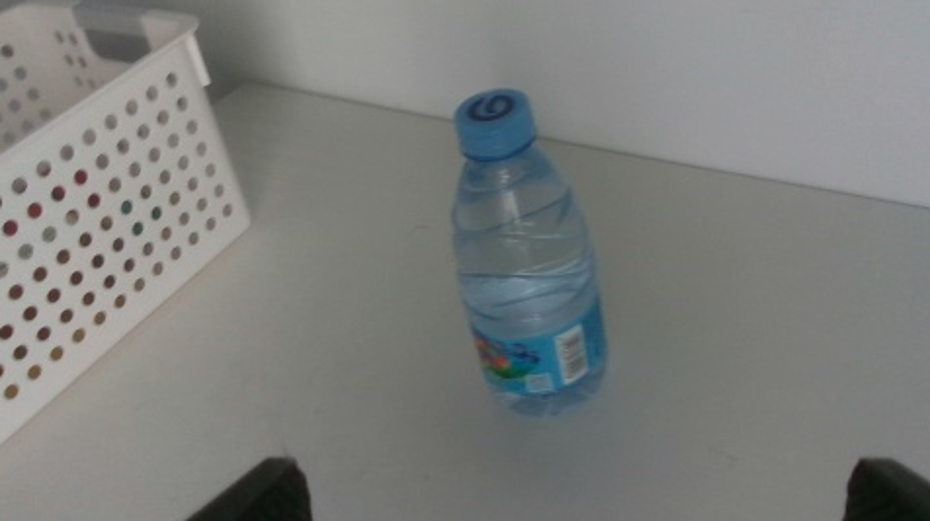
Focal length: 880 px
**Edge to edge, how wide is the bottle seen at [530, 266]? [millimetres] Digits only.**
61

